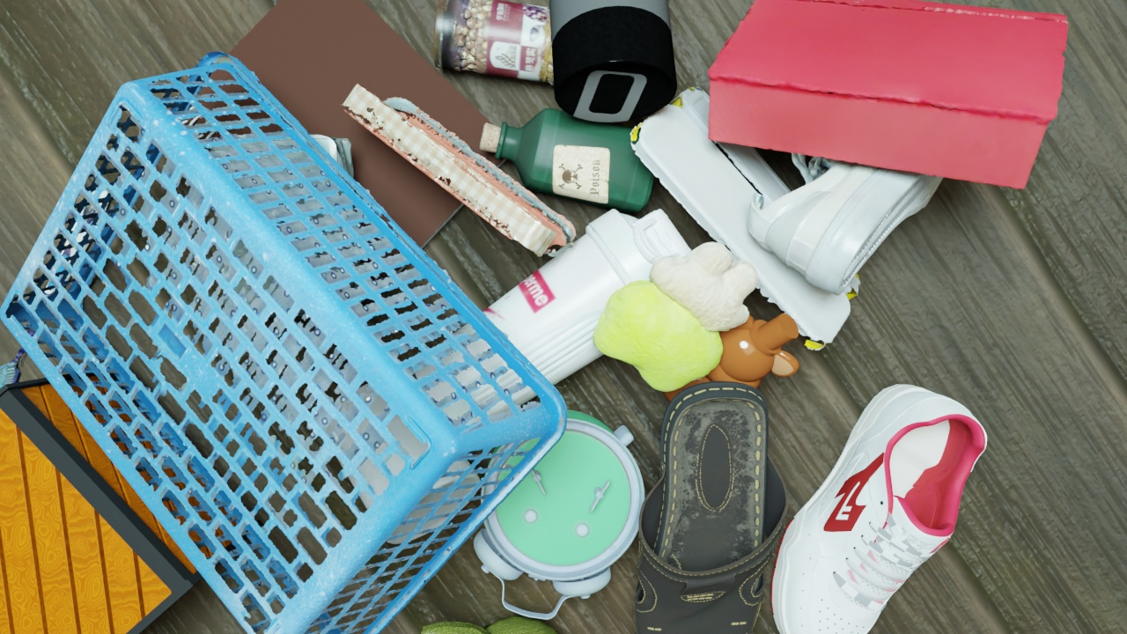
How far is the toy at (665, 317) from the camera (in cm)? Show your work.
Edges: (725, 247), (639, 373)
Actual span across the line of sight: about 10.4 cm
Span in pixels = sqrt((725 - 639)^2 + (373 - 247)^2) = 153 px
Focal length: about 810 px
Distance from the camera = focal length * actual span / span in pixels = 810 * 10.4 / 153 = 55.1 cm
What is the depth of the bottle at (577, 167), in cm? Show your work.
Edges: (481, 140), (653, 179)
Actual span across the line of sight: about 13.6 cm
Span in pixels = sqrt((653 - 481)^2 + (179 - 140)^2) = 176 px
Distance from the camera = focal length * actual span / span in pixels = 810 * 13.6 / 176 = 62.6 cm
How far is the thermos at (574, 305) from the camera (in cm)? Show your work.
Edges: (521, 353), (675, 225)
Actual span across the line of sight: about 15.1 cm
Span in pixels = sqrt((675 - 521)^2 + (353 - 225)^2) = 200 px
Distance from the camera = focal length * actual span / span in pixels = 810 * 15.1 / 200 = 61.2 cm
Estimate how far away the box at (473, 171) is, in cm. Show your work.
Edges: (352, 88), (565, 246)
Actual span across the line of sight: about 19.0 cm
Span in pixels = sqrt((565 - 352)^2 + (246 - 88)^2) = 265 px
Distance from the camera = focal length * actual span / span in pixels = 810 * 19.0 / 265 = 58.1 cm
